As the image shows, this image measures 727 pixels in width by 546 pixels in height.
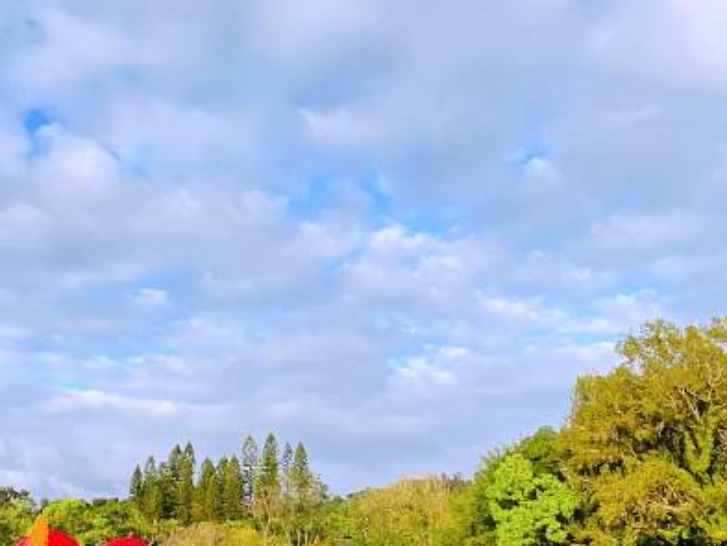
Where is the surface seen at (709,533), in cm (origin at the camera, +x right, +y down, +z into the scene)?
(1264, 970, 3172)

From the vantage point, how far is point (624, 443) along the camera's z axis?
34.9 m

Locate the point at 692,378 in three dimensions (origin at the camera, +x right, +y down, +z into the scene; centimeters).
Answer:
(1233, 409, 3290)

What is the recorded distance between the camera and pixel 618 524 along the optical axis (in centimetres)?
3693

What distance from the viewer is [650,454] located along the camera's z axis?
34.1 meters

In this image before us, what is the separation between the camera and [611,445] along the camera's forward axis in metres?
35.1

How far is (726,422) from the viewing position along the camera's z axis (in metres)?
31.9

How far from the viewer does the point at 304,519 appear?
5936cm

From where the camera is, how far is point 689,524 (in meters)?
33.2

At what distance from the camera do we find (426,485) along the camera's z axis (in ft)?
165

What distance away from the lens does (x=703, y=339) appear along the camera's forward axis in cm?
3357
